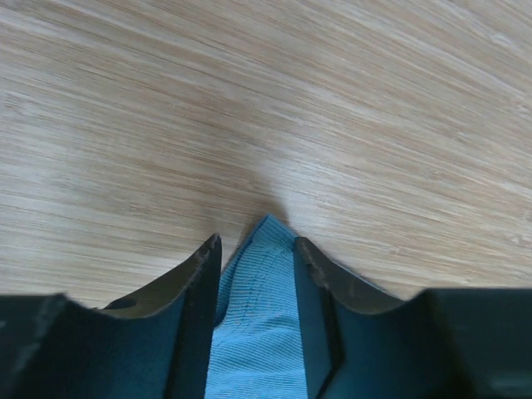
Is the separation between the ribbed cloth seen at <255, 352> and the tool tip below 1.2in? Nope.
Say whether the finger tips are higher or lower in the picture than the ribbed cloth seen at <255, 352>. Higher.
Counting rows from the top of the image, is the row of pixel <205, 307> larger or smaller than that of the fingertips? Larger.
